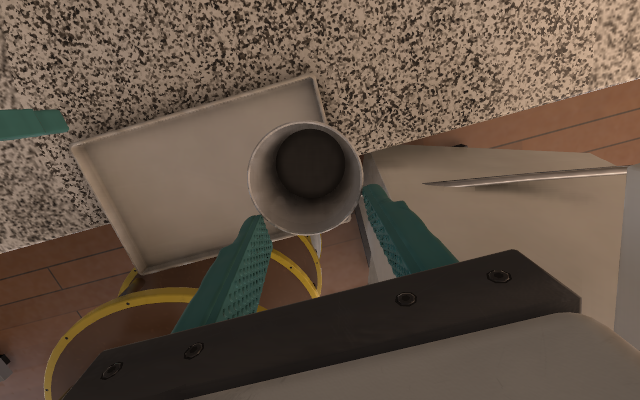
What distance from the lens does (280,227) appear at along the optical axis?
0.183 meters

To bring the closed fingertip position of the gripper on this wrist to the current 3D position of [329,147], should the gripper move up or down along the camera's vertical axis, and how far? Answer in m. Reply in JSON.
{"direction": "up", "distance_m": 0.056}

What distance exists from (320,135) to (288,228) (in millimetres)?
98

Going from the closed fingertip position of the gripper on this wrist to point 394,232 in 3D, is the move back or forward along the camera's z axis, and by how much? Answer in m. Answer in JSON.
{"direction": "back", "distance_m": 0.068}

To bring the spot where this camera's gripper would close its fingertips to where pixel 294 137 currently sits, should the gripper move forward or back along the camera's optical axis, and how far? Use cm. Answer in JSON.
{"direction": "forward", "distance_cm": 6.4}

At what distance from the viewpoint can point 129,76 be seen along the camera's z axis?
0.506 m

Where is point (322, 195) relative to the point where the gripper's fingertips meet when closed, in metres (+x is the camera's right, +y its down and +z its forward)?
(0.005, -0.015, 0.076)

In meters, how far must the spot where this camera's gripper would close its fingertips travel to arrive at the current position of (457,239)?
0.282

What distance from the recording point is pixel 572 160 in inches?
26.49

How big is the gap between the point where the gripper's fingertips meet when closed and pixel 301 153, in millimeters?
85

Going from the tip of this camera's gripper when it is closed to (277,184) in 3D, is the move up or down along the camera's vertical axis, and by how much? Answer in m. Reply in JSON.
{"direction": "up", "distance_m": 0.024}

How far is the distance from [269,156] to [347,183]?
0.206 feet

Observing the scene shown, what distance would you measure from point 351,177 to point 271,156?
0.216 ft

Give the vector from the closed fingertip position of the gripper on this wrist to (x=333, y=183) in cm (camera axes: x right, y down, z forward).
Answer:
(1.4, -2.6, 7.3)

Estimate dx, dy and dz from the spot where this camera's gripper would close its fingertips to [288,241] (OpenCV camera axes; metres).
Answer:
(-0.104, 0.130, 0.809)

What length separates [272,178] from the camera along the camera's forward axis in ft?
0.773

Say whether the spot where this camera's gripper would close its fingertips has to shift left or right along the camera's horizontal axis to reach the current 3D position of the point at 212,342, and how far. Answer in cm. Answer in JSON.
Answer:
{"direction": "left", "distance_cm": 2.3}

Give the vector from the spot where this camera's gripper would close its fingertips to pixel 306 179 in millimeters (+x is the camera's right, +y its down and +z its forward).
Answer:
(-9, -29, 72)

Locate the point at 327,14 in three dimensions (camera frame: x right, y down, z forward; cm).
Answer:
(1.2, -30.7, 48.5)

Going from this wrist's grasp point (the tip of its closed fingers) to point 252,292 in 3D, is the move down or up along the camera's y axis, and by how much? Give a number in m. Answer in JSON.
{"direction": "down", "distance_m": 0.031}
